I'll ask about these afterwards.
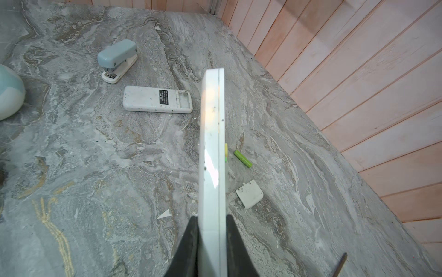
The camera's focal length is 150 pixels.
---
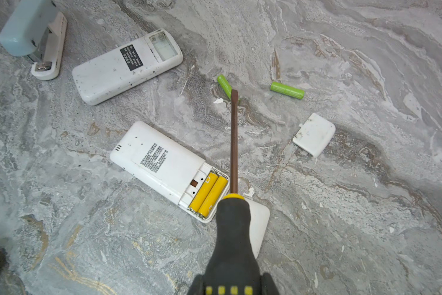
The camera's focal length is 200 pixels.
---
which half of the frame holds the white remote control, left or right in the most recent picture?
left
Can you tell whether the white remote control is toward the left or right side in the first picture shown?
left
